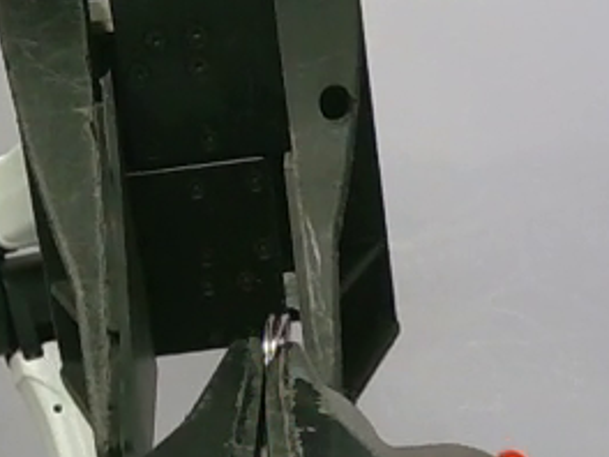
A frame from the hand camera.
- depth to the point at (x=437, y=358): 84.7cm
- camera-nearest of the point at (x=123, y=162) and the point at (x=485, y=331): the point at (x=123, y=162)
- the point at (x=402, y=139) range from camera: 79.9cm
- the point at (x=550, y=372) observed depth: 85.5cm
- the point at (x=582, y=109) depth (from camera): 80.0cm
